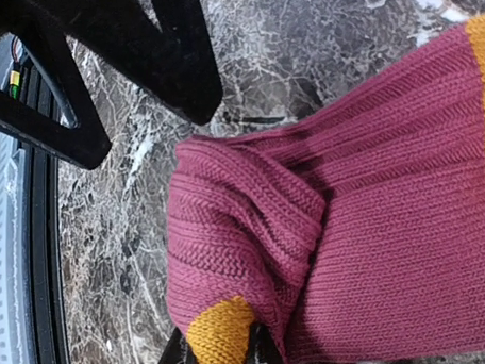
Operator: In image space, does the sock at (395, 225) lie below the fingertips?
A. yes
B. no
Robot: B. no
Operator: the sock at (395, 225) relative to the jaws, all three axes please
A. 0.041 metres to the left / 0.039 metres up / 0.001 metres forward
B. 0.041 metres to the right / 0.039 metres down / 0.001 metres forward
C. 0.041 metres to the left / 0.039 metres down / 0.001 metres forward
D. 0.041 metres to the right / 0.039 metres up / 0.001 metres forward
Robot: D. 0.041 metres to the right / 0.039 metres up / 0.001 metres forward
